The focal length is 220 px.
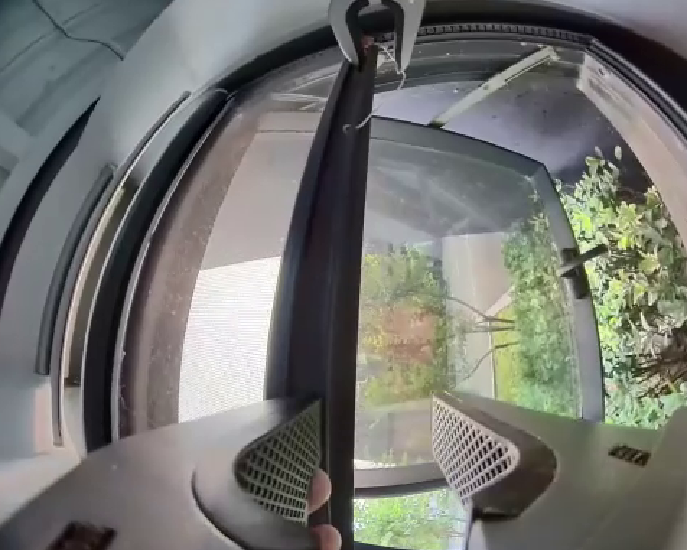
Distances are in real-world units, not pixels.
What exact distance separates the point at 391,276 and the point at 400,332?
9.3 cm

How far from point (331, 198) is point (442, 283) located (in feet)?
0.969

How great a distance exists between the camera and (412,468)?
0.232 m

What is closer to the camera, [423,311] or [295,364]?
[295,364]

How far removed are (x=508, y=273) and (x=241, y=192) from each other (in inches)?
21.73

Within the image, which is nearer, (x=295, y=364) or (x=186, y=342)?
(x=295, y=364)

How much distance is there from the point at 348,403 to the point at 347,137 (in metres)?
0.156

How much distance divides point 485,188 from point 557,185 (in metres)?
0.415

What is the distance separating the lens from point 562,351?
29.7 cm

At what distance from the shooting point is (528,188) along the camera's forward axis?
45.3 centimetres

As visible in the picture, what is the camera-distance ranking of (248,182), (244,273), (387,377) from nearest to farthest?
(387,377) → (244,273) → (248,182)

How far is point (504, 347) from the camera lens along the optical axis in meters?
0.309

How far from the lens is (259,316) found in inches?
12.76

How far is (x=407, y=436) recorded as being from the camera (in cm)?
25.9

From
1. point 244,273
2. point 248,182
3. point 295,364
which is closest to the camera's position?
point 295,364

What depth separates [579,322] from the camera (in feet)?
0.962

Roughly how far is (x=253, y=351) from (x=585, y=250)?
81.1cm

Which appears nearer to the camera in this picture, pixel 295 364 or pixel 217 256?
pixel 295 364

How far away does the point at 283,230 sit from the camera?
14.94 inches

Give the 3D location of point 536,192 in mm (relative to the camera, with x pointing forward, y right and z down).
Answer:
(441, 516, -238)

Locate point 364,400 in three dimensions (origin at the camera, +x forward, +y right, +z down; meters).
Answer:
(0.279, 0.024, 0.176)

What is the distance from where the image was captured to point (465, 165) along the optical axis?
18.15 inches

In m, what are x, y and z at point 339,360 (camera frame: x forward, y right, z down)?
(0.097, -0.002, 0.039)
